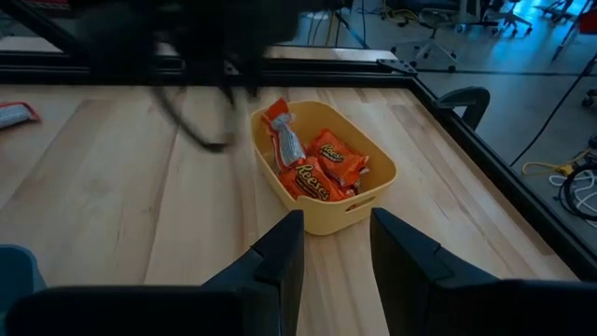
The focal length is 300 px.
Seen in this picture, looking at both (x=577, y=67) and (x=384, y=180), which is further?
(x=577, y=67)

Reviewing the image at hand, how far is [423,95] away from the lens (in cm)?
51.7

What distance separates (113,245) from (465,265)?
0.282 meters

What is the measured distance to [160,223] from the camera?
282 mm

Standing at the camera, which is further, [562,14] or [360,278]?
[562,14]

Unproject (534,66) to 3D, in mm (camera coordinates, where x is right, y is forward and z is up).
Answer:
(2557, 3304, 1129)

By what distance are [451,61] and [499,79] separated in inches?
19.75

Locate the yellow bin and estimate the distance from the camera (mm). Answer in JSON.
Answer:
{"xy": [322, 210], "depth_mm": 253}

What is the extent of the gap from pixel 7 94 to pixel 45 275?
334mm

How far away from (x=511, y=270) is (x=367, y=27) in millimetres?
3835

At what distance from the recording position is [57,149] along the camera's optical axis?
34.5 centimetres

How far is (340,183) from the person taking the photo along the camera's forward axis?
300 millimetres

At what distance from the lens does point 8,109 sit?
1.178 ft

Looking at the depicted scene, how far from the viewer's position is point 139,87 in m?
0.469

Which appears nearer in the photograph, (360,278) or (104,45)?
(104,45)

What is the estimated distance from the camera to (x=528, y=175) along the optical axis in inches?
74.73

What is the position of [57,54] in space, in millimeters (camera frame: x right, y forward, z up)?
(-384, 473, 181)

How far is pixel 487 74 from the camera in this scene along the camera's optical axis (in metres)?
3.144
